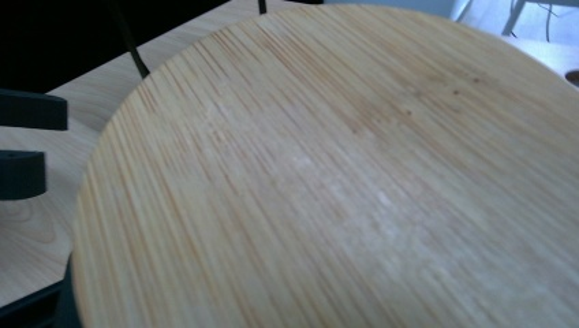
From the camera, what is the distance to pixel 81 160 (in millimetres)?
268

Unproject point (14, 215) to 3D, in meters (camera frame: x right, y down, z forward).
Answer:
(-0.213, 0.040, 0.229)

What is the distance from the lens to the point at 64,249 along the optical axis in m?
0.206

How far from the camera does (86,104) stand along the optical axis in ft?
1.093

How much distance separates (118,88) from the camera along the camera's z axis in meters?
0.354

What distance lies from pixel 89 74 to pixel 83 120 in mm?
108

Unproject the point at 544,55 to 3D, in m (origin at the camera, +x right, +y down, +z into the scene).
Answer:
(0.294, -0.125, 0.341)

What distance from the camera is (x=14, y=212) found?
0.756 ft

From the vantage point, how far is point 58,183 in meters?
0.250

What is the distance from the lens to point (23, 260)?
0.201 metres

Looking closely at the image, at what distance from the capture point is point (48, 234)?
0.215 m

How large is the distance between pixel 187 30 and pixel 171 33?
25mm

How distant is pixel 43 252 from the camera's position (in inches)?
8.07

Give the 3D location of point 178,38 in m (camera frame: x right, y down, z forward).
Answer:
(-0.165, -0.186, 0.439)
